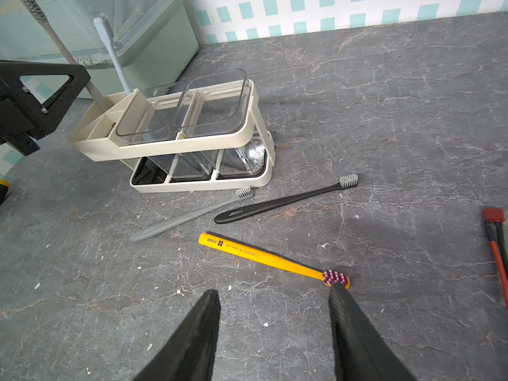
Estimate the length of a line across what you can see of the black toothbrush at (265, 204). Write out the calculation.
Actual size ≈ 18.5 cm
Endpoints: (214, 220), (357, 178)
Apparent size = √((357 - 214)² + (220 - 178)²) = 149 px
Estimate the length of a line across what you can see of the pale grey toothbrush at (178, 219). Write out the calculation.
Actual size ≈ 18.2 cm
Endpoints: (129, 239), (252, 190)
Apparent size = √((252 - 129)² + (239 - 190)²) = 132 px
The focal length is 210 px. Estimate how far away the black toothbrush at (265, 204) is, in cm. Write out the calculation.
Distance = focal length · actual size / apparent size = 210 · 18.5 / 149 = 26.1 cm
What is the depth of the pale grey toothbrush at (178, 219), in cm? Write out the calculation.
Distance = focal length · actual size / apparent size = 210 · 18.2 / 132 = 29.0 cm
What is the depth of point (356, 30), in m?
0.412
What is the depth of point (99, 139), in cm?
24.3
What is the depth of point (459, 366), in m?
0.165
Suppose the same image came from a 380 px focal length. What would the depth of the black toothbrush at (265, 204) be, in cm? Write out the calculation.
Distance = focal length · actual size / apparent size = 380 · 18.5 / 149 = 47.2 cm
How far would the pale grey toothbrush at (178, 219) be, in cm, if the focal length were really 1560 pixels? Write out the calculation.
Distance = focal length · actual size / apparent size = 1560 · 18.2 / 132 = 215.1 cm
